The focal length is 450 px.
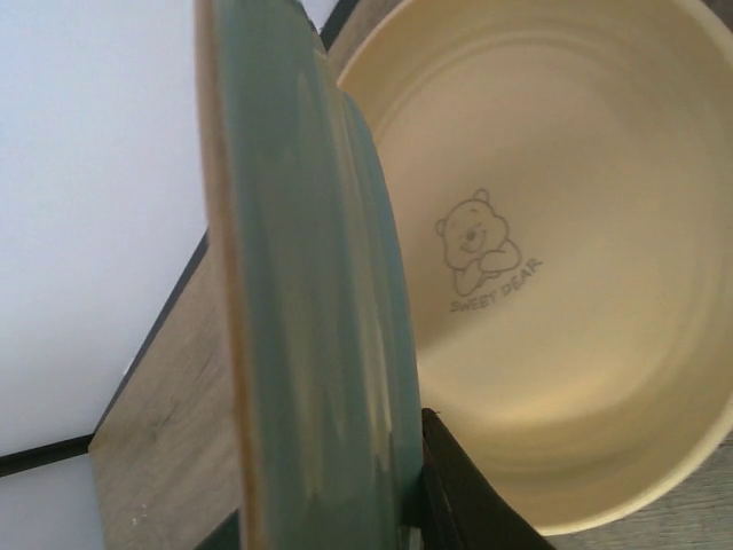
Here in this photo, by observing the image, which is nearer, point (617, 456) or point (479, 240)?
point (617, 456)

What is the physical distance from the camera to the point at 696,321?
4.78 inches

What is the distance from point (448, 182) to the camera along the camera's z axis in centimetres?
19.1

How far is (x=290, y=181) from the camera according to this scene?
0.201 feet

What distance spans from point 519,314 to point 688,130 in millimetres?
79

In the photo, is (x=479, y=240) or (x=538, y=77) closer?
(x=538, y=77)

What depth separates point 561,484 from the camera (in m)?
0.142

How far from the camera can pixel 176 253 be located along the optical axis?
45.8cm

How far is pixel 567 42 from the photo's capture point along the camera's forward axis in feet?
0.475

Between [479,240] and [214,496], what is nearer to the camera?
[479,240]

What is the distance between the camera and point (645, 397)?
0.434 feet

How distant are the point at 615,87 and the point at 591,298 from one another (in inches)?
2.62

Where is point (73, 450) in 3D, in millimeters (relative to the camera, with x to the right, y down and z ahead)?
(-551, 334, 839)

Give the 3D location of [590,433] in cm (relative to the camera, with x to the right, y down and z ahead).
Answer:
(7.4, 5.2, 14.5)

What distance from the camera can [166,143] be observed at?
33.3cm

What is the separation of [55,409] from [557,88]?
2.677 ft

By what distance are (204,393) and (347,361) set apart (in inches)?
15.70

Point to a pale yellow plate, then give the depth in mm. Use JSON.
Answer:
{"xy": [573, 252], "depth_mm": 152}
